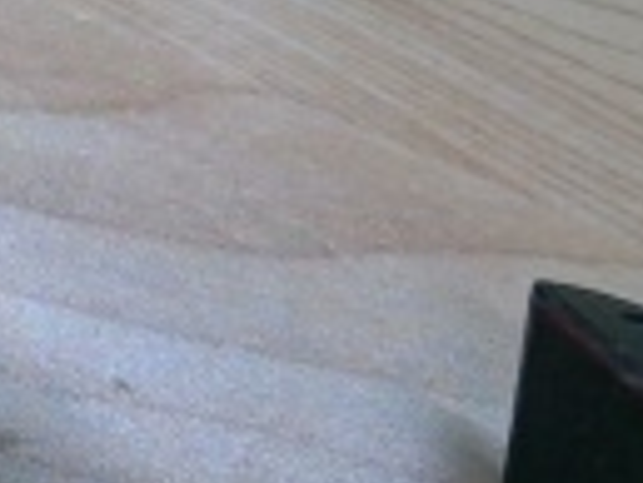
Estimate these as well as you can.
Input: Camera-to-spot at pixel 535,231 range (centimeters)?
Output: about 13.1 cm
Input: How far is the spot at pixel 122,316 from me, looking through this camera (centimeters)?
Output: about 11.7 cm
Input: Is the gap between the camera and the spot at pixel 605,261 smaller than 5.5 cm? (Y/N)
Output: N
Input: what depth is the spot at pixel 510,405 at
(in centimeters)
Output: about 11.8 cm
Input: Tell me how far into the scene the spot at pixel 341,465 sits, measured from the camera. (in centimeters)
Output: about 11.1 cm
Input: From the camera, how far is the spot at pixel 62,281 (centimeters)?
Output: about 11.9 cm
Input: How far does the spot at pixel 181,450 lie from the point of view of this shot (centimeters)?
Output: about 10.9 cm
